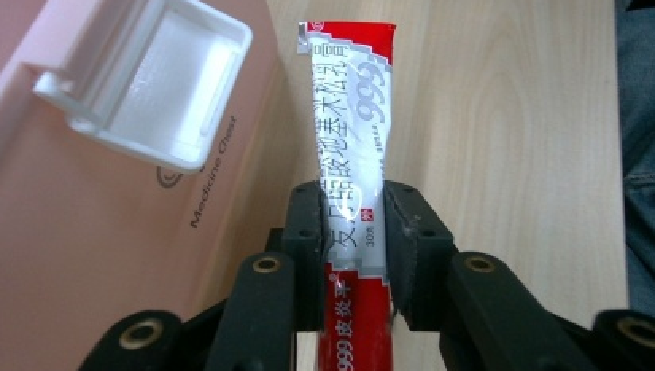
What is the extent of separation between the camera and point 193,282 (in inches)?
6.24

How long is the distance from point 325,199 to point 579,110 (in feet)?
0.586

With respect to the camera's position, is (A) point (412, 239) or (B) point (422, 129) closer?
(A) point (412, 239)

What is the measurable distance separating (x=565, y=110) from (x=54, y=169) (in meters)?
0.228

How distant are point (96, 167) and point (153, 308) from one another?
0.066m

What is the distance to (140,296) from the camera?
12.0 cm

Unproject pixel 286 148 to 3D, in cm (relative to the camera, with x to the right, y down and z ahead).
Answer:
(-2.3, -2.1, 19.8)

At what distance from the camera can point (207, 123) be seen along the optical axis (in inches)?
3.54

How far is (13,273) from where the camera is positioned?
0.237ft

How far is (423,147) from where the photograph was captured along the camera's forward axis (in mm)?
191

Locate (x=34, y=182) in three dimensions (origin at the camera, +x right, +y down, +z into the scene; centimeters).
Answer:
(-6.3, -0.1, 7.2)

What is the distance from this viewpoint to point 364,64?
0.098 metres

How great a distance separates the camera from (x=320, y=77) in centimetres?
9.5

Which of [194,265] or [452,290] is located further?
[194,265]

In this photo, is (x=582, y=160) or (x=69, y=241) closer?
(x=69, y=241)

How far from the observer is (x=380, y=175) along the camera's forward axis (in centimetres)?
9.2

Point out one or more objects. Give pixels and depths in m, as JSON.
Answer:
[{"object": "pink medicine chest", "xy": [83, 233], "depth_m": 0.088}, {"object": "wooden table", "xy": [503, 113], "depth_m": 0.194}, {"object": "ointment tube", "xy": [353, 144], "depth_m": 0.092}]

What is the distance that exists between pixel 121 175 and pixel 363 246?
2.80 inches
